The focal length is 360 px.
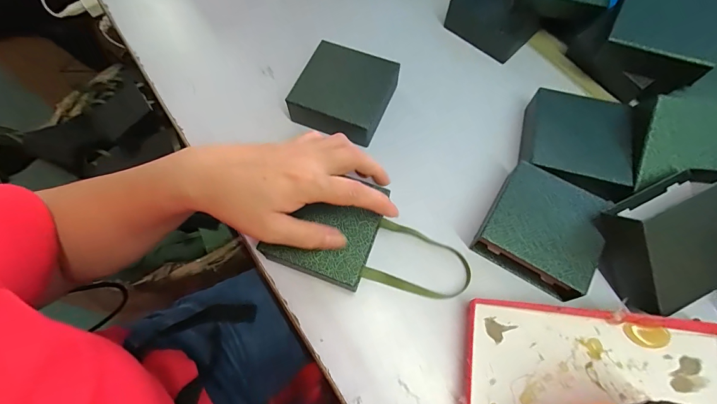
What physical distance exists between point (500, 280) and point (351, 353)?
0.147 m

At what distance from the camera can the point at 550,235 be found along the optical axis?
0.304 m

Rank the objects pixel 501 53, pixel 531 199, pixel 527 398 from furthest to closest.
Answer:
pixel 501 53 > pixel 531 199 > pixel 527 398

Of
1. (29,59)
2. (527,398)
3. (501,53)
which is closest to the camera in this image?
(527,398)

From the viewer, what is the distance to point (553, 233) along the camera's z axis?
304 millimetres

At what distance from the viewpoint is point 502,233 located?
304 mm

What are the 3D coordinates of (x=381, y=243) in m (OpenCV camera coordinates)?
(0.022, 0.039, 0.335)

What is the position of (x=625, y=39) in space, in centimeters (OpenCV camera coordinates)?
(25.5, -15.5, 34.1)

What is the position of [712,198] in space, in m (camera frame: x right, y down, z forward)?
(0.270, -0.003, 0.271)

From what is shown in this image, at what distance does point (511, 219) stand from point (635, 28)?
228 millimetres

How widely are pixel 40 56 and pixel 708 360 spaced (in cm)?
148.2

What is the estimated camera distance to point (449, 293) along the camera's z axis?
318 mm

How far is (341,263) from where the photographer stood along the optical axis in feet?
0.969

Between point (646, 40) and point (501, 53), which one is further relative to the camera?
point (501, 53)

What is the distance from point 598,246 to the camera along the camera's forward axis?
0.988ft

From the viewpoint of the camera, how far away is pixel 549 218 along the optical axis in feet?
1.020

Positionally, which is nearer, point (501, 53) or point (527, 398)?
point (527, 398)

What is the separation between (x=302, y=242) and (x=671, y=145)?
1.104ft

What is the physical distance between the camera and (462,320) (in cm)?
30.8

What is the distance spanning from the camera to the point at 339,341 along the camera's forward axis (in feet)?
1.010

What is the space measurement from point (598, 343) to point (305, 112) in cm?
32.9

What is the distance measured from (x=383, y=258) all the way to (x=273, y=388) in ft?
0.870

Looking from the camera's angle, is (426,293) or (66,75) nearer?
(426,293)
